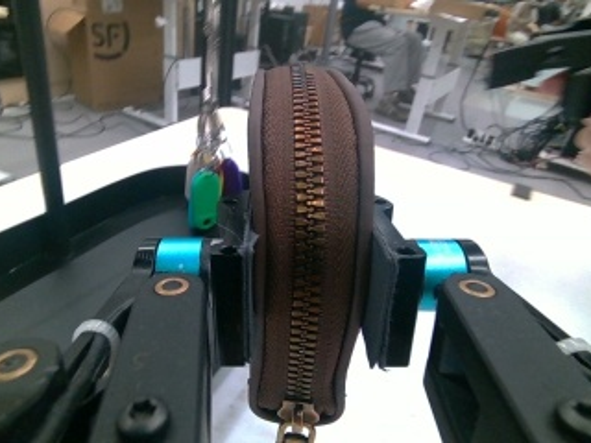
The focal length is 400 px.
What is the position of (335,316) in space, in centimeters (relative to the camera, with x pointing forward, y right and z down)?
(9.1, 0.9, 2.1)

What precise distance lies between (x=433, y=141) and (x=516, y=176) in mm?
549

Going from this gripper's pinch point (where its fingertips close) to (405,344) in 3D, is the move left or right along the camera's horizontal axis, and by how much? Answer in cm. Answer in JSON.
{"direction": "right", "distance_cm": 2.2}

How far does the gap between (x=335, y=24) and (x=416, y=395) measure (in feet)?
12.175

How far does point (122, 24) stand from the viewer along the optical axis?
2.124 meters

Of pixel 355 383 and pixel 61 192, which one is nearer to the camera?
pixel 355 383

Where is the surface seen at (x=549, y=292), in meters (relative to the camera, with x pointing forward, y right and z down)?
(0.319, 0.193, 0.054)

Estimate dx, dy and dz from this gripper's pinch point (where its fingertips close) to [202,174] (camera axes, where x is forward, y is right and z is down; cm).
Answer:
(17.2, -6.9, -4.1)

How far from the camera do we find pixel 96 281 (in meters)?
0.250

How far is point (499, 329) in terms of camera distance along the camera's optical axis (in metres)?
0.064

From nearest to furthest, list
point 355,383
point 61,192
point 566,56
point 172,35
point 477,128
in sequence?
point 355,383 < point 61,192 < point 566,56 < point 172,35 < point 477,128

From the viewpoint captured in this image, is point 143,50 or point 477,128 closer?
point 143,50

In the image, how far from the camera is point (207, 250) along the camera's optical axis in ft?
0.284

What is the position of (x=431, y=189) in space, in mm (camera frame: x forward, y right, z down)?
(456, 149, -36)

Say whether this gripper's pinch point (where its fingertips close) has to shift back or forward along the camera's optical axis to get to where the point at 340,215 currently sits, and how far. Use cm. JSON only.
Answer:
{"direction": "back", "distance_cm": 2.8}

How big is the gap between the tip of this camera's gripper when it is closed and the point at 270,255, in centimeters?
2.8

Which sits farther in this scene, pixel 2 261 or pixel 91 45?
pixel 91 45

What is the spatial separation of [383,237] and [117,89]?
2555 millimetres

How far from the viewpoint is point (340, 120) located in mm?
89

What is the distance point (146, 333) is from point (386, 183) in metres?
0.414

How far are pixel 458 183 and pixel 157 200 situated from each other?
34.3cm

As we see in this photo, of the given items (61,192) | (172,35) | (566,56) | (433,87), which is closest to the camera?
(61,192)

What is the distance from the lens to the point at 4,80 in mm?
2097

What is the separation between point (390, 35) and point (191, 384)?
3364 millimetres

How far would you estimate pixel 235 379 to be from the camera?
8.16 inches

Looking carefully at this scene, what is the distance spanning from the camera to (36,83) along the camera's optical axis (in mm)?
204

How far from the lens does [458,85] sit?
301.8 cm
